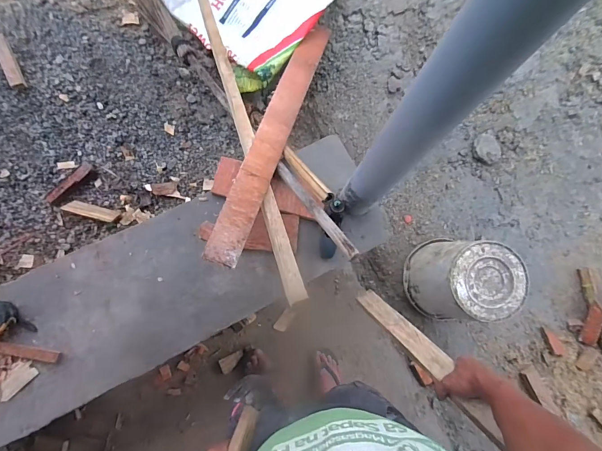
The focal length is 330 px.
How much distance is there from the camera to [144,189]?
4.089 ft

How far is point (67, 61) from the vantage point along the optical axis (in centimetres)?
125.1

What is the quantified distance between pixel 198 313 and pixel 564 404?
1.507 meters

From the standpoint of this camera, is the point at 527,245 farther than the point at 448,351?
Yes

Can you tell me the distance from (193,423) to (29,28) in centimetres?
157.3

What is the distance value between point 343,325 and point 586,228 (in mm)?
1178

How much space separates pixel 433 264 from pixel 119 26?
151.0 centimetres

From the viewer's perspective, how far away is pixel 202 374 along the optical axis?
119.6 cm

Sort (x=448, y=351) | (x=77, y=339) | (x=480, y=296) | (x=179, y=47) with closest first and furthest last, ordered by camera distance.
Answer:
1. (x=77, y=339)
2. (x=480, y=296)
3. (x=179, y=47)
4. (x=448, y=351)

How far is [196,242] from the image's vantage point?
0.844 meters

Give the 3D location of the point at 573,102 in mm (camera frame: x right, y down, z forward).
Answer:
(1220, -550, 1592)

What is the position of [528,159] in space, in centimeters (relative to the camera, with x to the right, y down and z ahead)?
(98.7, -28.5, 152.1)

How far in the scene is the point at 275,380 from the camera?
4.016ft

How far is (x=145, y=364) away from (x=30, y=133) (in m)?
1.027

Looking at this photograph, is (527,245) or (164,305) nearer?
(164,305)

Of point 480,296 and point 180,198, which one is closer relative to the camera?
point 480,296

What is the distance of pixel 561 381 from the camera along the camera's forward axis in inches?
54.28

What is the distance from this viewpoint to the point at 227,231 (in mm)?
712

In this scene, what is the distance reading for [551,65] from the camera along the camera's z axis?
158.7cm

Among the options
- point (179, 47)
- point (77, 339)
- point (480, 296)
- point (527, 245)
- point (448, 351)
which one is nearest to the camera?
point (77, 339)

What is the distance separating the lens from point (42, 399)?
714 mm

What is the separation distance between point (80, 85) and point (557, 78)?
2.010 metres

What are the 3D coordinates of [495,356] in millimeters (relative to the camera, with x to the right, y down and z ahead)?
(774, 530, 1357)
